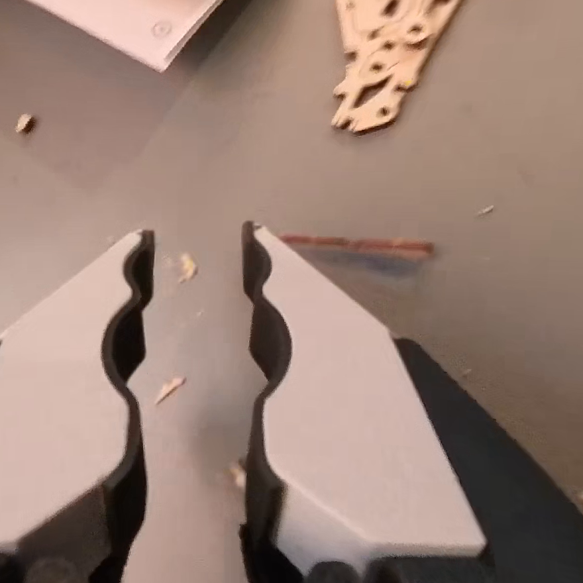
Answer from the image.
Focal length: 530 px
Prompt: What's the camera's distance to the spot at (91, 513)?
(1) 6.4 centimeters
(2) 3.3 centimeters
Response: (1) 6.4 centimeters

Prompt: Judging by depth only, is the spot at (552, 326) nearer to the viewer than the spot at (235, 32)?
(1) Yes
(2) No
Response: (1) Yes

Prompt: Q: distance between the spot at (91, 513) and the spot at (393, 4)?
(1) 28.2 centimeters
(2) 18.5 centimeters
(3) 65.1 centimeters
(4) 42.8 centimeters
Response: (2) 18.5 centimeters

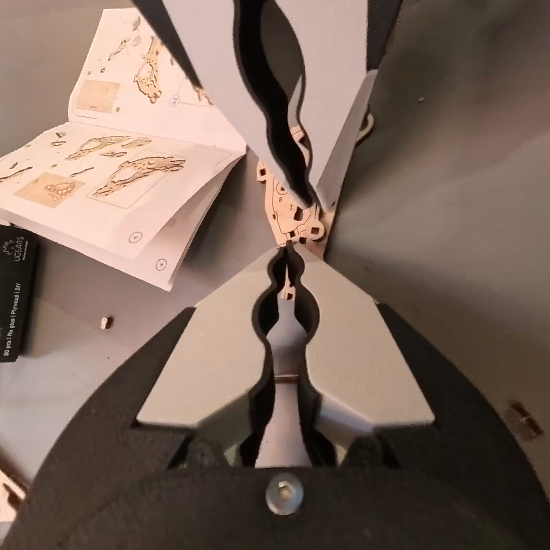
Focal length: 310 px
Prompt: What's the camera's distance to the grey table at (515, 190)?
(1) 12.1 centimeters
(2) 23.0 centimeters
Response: (1) 12.1 centimeters

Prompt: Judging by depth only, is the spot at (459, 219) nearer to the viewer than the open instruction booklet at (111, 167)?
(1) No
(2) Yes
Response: (2) Yes

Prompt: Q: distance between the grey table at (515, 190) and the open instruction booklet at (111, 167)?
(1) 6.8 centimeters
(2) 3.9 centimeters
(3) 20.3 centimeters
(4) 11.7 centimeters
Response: (3) 20.3 centimeters

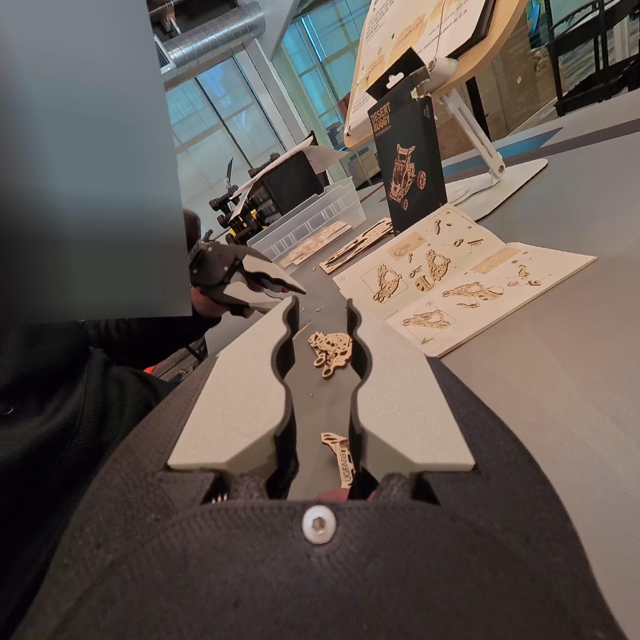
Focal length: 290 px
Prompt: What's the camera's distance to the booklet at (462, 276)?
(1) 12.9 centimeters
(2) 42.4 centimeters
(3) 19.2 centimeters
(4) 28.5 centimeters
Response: (4) 28.5 centimeters

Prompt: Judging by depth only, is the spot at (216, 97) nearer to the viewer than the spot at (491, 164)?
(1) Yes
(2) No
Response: (2) No

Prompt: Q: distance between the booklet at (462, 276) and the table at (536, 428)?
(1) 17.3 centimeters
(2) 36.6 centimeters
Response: (1) 17.3 centimeters

